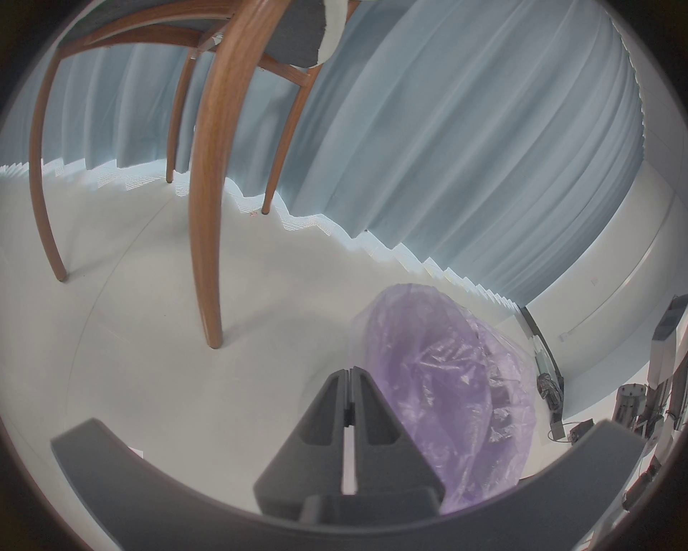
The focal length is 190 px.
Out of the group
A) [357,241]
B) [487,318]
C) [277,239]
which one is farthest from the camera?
[487,318]

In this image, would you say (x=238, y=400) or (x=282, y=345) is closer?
(x=238, y=400)

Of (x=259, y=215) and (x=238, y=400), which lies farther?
(x=259, y=215)

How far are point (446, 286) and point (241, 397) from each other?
953 mm

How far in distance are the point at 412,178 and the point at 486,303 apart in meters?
1.053

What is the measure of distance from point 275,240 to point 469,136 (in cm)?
67.2

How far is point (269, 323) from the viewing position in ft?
1.108

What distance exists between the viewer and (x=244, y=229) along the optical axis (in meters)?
0.462

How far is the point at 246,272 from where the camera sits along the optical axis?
1.257ft

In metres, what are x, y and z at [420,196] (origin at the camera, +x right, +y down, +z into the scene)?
(0.263, -0.273, 0.582)

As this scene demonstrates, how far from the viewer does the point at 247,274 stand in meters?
0.380

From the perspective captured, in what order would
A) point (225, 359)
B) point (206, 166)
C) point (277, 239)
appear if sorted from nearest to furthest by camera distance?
1. point (206, 166)
2. point (225, 359)
3. point (277, 239)

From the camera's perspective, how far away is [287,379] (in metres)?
0.287

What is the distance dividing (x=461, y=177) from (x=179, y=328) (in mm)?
937

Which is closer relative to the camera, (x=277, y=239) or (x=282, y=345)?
(x=282, y=345)

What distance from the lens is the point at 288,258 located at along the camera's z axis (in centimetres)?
47.6

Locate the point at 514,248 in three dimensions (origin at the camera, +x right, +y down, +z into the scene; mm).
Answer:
(1046, -169, 889)

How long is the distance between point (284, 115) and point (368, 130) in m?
0.249

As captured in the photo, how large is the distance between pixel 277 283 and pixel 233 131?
34.6 cm

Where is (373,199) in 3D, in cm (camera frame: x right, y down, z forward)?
(8.9, -23.6, 54.9)

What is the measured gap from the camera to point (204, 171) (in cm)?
9.6

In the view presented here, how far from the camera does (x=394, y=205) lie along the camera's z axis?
64.7 centimetres

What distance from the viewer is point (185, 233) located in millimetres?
352
